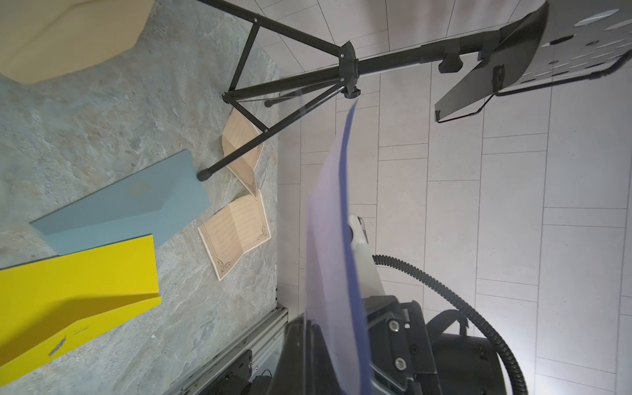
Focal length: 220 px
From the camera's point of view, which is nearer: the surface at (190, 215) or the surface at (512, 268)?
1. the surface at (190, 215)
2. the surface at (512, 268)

1. the surface at (190, 215)

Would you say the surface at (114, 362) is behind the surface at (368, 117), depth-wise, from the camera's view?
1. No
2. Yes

1. No

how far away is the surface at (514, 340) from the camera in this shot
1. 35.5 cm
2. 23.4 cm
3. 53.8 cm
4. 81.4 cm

3. 53.8 cm

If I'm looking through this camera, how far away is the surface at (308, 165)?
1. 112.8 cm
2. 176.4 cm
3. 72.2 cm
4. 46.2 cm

3. 72.2 cm

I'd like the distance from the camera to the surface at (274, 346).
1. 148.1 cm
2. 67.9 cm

2. 67.9 cm

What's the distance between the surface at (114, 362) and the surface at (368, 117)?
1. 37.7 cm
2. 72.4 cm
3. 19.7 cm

2. 72.4 cm

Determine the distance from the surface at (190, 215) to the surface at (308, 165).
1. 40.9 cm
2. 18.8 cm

1. 40.9 cm

